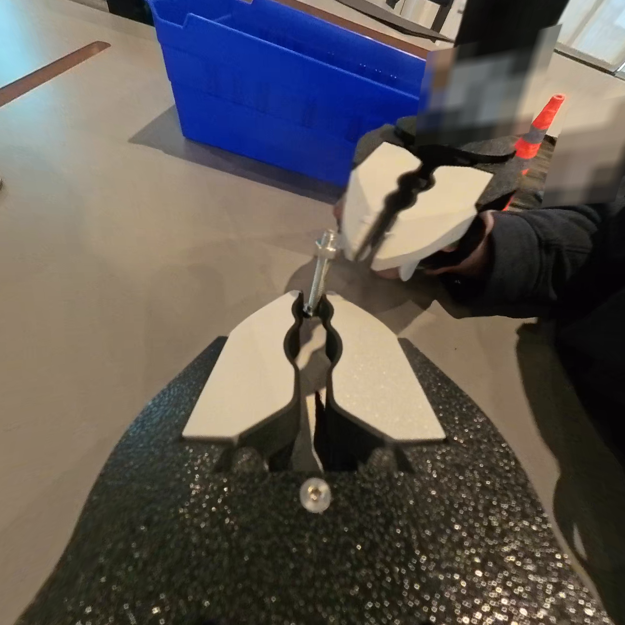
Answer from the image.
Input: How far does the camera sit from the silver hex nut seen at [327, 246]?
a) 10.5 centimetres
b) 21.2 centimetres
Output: a)
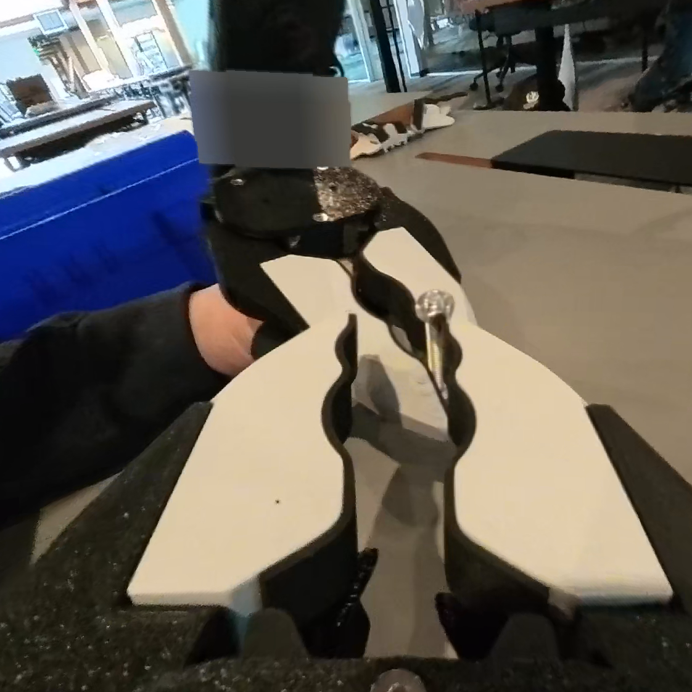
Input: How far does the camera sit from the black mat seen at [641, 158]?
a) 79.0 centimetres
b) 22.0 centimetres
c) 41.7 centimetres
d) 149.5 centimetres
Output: c)
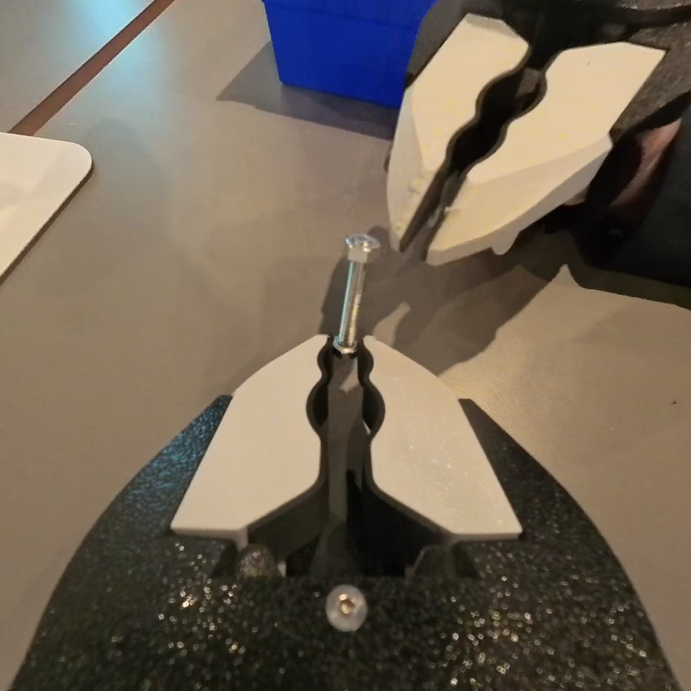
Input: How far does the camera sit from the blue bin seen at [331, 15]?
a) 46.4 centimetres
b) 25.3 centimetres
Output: b)
